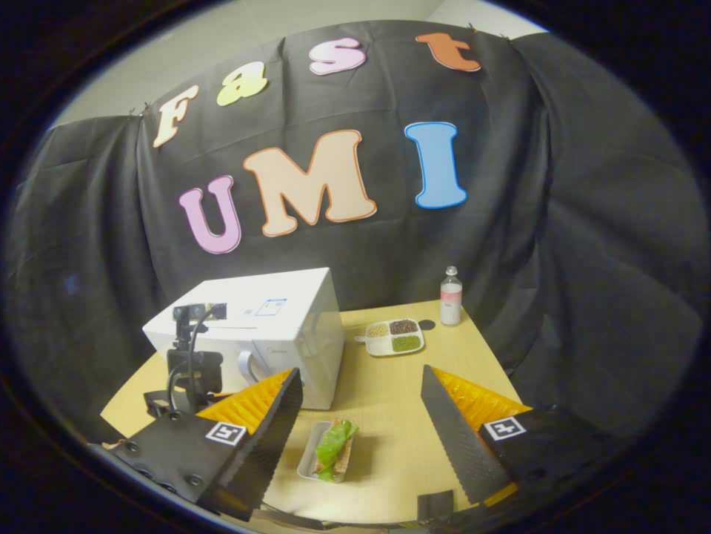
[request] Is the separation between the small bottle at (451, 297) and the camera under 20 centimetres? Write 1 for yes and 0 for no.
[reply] 0
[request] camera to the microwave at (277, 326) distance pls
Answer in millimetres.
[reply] 361 millimetres
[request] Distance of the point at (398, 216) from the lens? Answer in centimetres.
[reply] 66.7 centimetres
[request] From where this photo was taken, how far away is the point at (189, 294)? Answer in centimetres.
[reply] 56.5 centimetres
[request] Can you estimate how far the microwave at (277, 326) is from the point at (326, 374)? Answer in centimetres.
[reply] 17.0 centimetres
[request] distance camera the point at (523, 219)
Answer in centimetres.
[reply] 62.6 centimetres
